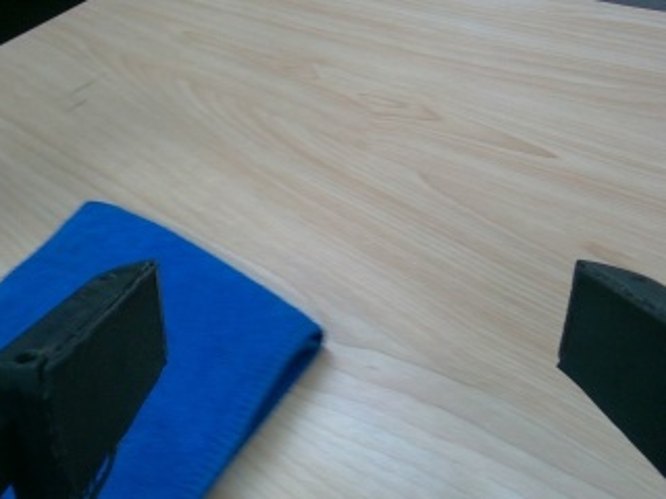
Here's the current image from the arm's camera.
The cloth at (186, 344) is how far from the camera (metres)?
Roughly 0.186 metres from the viewpoint.
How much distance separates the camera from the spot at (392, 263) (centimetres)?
22.3 centimetres, roughly.
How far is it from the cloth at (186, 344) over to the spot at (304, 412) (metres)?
I'd say 0.056 metres.
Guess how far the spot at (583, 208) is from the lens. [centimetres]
Roughly 23.1 centimetres.
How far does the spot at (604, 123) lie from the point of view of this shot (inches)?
It's 10.5 inches away.
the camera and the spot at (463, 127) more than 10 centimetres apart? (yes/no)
Yes
